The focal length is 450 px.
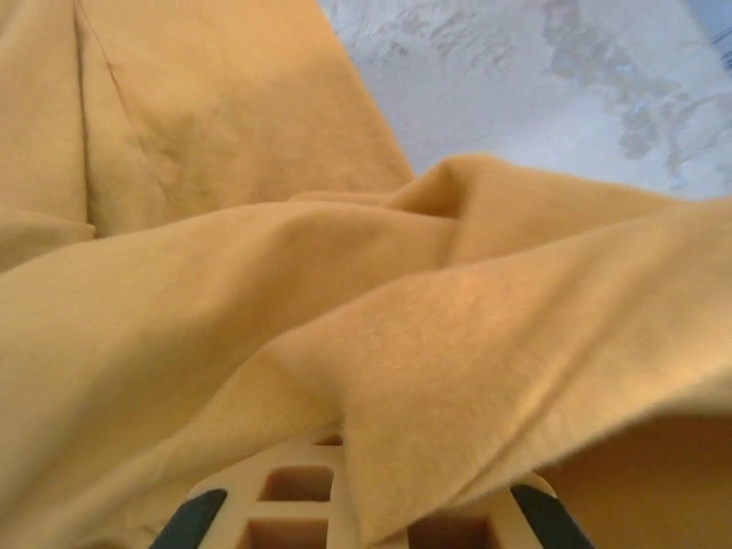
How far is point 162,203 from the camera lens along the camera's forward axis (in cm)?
18.9

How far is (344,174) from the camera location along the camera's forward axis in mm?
235

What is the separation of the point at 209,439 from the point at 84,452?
0.040 metres

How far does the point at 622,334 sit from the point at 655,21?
0.485m

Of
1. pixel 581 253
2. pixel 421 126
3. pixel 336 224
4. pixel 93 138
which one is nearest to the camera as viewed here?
pixel 581 253

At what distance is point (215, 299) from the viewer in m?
0.114

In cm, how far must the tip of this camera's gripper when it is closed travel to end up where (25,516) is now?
9.3

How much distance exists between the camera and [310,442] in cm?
7.9

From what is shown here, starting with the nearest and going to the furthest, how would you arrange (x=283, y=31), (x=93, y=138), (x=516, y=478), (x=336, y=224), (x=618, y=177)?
(x=516, y=478) < (x=336, y=224) < (x=93, y=138) < (x=283, y=31) < (x=618, y=177)

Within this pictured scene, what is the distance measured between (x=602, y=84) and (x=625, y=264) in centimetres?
35.1

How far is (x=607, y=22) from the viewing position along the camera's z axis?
15.00 inches

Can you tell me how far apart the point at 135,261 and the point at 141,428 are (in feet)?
0.145

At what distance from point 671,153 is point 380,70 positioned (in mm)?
269

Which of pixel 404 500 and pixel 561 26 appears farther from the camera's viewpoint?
pixel 561 26

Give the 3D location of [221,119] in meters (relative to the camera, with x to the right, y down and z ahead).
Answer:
(-0.066, -0.072, 0.209)

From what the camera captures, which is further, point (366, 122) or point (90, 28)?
point (366, 122)

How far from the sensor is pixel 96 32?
19.4 centimetres

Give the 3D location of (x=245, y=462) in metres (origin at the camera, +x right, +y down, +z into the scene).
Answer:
(-0.019, 0.031, 0.072)

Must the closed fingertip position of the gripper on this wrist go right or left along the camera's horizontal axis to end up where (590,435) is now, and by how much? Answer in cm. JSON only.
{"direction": "right", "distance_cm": 3.0}

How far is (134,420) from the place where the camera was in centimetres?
11.2

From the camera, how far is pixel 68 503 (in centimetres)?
11.3

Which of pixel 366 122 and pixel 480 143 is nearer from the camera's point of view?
pixel 366 122

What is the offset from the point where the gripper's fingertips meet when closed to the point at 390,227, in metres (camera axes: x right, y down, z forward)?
(0.008, -0.047, 0.038)

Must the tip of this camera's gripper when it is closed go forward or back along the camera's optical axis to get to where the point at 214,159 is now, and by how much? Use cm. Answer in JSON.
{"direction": "forward", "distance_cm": 10.9}

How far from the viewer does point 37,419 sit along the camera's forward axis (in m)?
0.107

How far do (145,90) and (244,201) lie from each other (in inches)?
2.55

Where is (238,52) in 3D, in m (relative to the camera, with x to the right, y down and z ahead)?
(-0.062, -0.110, 0.223)
